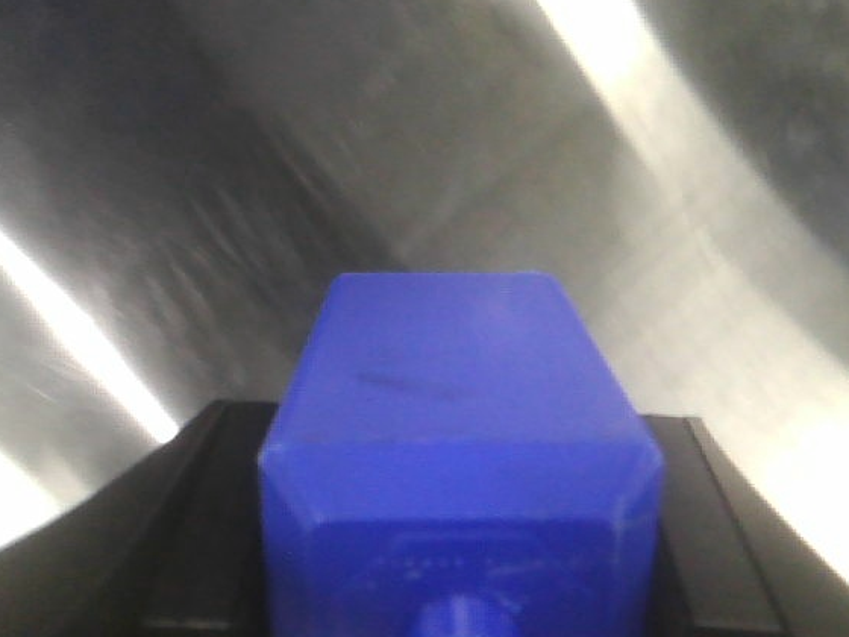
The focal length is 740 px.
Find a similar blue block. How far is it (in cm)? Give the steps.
Position in the image: (460, 463)
Edge pixels: (263, 485), (658, 485)
Size in pixels = 658 − 263 = 395 px
Physical size ≈ 4.2 cm
Depth = focal length × physical size ÷ size in pixels = 740 × 4.2 ÷ 395 = 7.9 cm
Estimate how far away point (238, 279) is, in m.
0.24
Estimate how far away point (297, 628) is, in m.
0.08
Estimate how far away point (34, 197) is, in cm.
23.9
